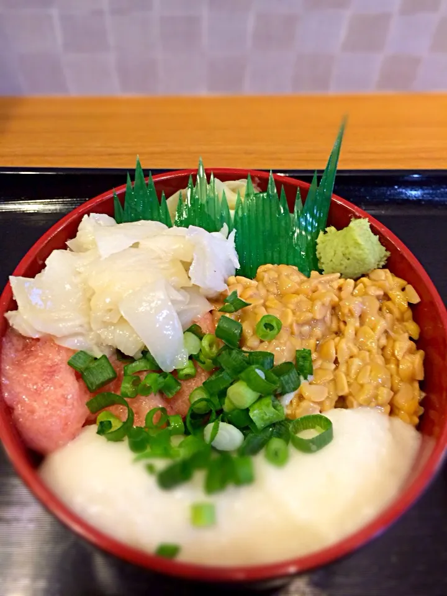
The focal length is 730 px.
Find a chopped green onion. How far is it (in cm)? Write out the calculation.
Position in the image: (105, 403)
Edge pixels: (99, 393), (126, 434)
Size in the image = √((126 - 99)² + (434 - 393)²) = 49 px
Real size ≈ 1.5 cm
Distance from the camera = focal length · real size / size in the image = 730 · 1.5 / 49 = 22.3 cm
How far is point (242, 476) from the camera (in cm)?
19.7
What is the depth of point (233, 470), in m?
0.20
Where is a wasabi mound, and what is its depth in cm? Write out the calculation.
Position in the image: (350, 250)
Edge pixels: (316, 250), (388, 252)
Size in the image = √((388 - 316)² + (252 - 250)²) = 72 px
Real size ≈ 2.4 cm
Distance from the camera = focal length · real size / size in the image = 730 · 2.4 / 72 = 24.3 cm
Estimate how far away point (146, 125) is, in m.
0.34
